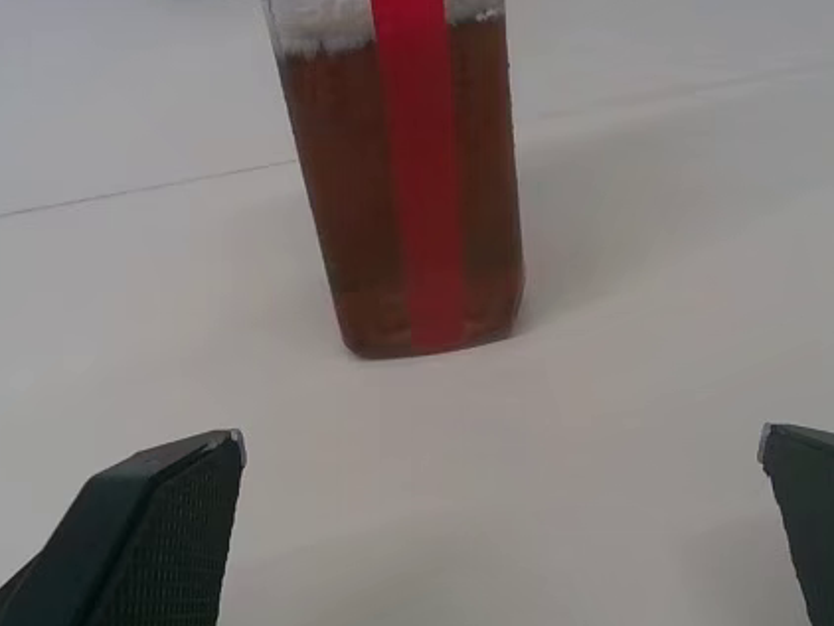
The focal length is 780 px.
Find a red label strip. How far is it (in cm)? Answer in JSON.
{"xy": [427, 237], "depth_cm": 16.3}
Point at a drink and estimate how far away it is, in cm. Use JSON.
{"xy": [334, 95], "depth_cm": 14.5}
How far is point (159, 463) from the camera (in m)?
0.081
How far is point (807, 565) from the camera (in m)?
0.091
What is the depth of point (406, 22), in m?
0.139
